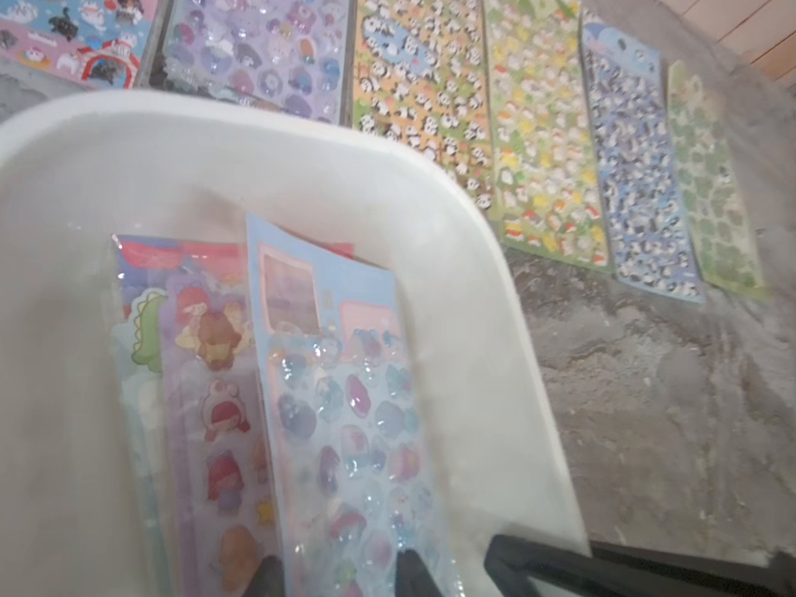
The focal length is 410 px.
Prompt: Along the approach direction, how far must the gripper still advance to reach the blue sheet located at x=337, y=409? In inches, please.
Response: That'd be 2.3 in.

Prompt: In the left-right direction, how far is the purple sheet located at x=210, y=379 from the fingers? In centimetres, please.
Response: It comes to 4.4 cm left.

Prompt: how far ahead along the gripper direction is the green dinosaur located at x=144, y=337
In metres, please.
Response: Estimated 0.056 m.

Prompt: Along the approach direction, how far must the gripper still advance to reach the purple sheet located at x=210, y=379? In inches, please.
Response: The purple sheet located at x=210, y=379 is 2.1 in ahead.

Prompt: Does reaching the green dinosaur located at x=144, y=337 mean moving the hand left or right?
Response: Left!

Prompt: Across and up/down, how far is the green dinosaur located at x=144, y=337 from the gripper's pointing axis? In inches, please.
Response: Shift 2.5 in left and 1.2 in up.

